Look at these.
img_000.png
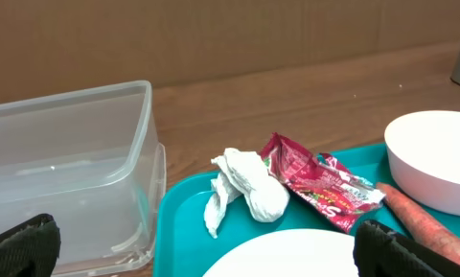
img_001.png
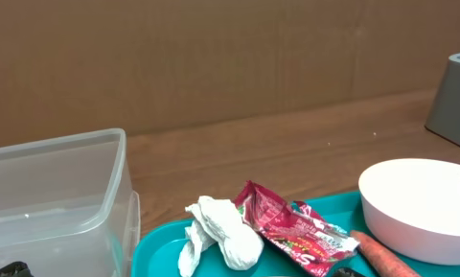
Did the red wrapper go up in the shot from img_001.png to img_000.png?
yes
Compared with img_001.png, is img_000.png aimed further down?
yes
